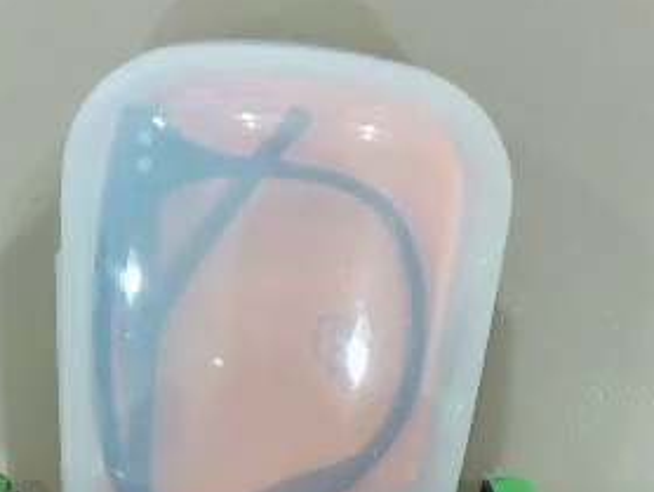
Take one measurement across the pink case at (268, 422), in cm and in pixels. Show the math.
Actual size ~ 6.8 cm
Edges: (59, 422), (471, 422)
Apparent size = 471 - 59 = 412 px
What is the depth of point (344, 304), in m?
0.123
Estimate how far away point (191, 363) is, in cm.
12.4
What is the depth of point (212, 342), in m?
0.123
